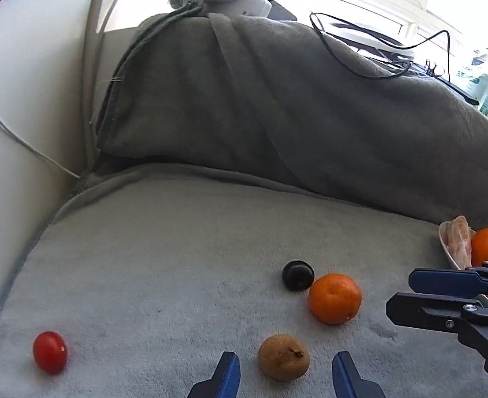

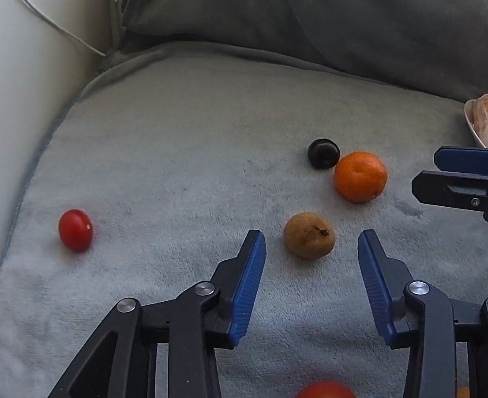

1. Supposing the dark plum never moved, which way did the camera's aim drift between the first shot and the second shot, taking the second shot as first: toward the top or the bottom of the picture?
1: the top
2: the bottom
1
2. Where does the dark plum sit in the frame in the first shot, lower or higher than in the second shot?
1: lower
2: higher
1
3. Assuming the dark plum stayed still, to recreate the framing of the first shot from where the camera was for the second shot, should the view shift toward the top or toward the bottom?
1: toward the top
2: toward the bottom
1
